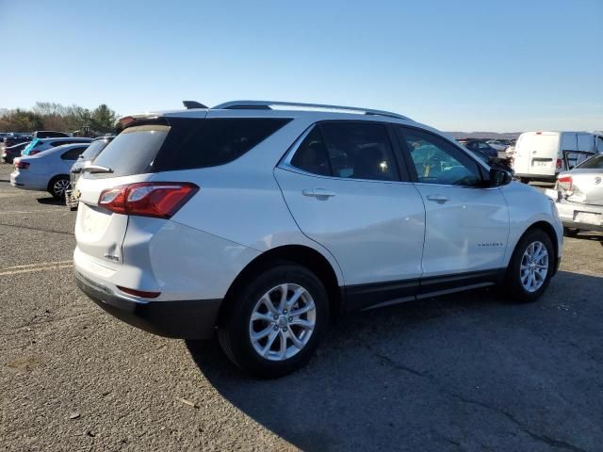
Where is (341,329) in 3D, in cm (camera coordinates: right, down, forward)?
(35, 89, 421)

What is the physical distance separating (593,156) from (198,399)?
7939mm

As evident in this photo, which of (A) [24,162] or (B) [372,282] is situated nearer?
(B) [372,282]

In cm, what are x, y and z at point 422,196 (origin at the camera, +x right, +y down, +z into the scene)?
(98, -24, 396)

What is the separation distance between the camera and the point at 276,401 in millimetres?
3023

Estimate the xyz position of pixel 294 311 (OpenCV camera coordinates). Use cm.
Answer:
(-5, 59, 334)

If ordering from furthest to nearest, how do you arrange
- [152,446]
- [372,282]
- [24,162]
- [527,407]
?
[24,162] > [372,282] > [527,407] > [152,446]

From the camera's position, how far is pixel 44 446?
249 centimetres

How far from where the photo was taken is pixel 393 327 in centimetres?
428

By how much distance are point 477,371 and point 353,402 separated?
1.03 meters

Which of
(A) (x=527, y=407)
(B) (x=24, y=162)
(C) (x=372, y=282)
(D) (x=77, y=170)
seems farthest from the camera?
(B) (x=24, y=162)

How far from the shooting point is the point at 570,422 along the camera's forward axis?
9.39ft

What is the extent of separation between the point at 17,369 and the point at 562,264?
6.52m

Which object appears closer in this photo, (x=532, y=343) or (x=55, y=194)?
(x=532, y=343)

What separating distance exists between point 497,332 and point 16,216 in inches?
379

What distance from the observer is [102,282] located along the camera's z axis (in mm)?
3021

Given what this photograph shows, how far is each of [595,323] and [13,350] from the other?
4900mm

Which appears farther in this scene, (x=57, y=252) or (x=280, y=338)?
(x=57, y=252)

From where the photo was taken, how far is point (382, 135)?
13.0ft

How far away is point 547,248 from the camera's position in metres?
5.10

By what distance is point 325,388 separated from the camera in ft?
10.5

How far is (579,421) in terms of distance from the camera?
2875 millimetres

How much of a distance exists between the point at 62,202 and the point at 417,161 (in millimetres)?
11184
